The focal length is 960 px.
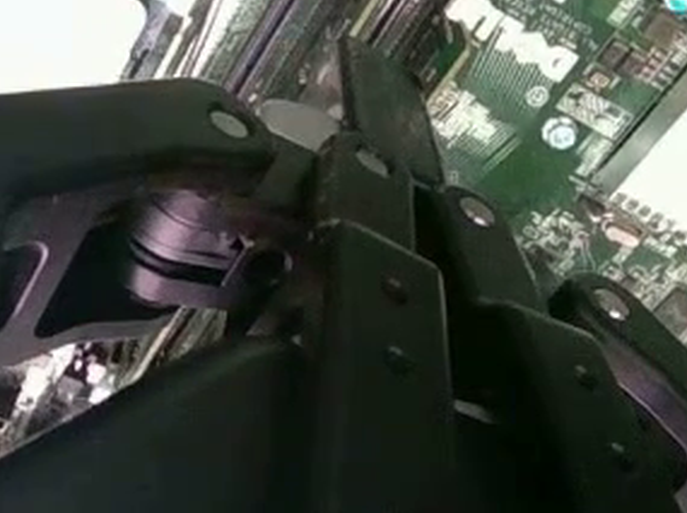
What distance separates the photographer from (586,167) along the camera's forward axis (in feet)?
0.782

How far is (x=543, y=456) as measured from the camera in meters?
0.091

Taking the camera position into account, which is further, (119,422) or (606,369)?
(606,369)

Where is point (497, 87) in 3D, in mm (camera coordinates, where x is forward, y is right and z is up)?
(225, 36, 40)

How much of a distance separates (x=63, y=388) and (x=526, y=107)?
0.518 ft

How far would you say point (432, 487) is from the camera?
0.249 feet

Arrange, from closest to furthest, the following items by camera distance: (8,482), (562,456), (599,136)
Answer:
1. (8,482)
2. (562,456)
3. (599,136)

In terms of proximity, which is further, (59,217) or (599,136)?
(599,136)

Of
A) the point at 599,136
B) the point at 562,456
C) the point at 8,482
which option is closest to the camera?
the point at 8,482

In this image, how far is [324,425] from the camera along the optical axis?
0.252ft

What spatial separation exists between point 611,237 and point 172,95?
0.163 meters

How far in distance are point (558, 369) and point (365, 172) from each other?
0.038 metres

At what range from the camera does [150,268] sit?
0.114 m

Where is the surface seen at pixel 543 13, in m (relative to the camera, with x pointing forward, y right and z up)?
(0.214, 0.045, 0.055)

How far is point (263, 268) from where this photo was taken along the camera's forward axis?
0.120 metres

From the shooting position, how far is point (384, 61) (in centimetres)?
16.3

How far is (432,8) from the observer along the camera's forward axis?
205 mm

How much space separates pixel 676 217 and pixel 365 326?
169 millimetres

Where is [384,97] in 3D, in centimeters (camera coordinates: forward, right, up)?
(15.1, 0.6, 2.6)

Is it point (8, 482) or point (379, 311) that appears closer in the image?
point (8, 482)

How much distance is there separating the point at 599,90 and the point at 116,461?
0.180m

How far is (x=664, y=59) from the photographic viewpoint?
8.66 inches

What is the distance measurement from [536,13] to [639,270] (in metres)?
0.081
